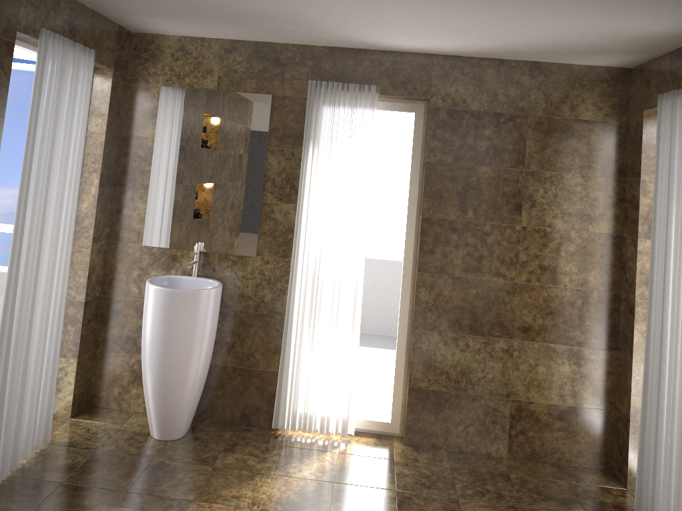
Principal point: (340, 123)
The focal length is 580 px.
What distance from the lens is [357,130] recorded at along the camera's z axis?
12.4 feet

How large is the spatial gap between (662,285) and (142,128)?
128 inches

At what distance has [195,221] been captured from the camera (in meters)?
3.81

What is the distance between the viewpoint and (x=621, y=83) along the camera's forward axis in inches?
146

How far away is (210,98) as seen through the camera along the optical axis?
12.7 feet

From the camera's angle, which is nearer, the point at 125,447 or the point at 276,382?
the point at 125,447

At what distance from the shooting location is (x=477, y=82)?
3.78 metres

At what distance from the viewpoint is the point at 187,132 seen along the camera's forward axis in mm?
3872

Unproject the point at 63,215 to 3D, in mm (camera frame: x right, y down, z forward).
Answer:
(-1563, 519, 3243)

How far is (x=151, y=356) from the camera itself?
335cm

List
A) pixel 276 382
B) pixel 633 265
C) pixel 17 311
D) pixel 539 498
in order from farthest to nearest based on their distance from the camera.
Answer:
pixel 276 382 > pixel 633 265 > pixel 539 498 > pixel 17 311

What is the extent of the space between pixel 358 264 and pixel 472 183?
898mm

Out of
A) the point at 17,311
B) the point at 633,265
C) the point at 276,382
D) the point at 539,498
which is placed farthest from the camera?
the point at 276,382

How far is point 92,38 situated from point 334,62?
151 cm

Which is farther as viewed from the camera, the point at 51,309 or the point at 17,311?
the point at 51,309

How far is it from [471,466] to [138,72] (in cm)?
326

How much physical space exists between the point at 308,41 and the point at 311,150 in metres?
0.71

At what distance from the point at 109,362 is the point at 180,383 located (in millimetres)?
726

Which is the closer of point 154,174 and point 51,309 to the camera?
point 51,309

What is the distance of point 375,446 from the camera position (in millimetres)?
3553

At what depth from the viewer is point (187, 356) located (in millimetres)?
3355

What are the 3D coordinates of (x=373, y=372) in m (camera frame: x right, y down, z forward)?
(0.28, 2.15, 4.98)

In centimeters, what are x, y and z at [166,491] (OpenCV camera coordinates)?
(-87, 184, 288)
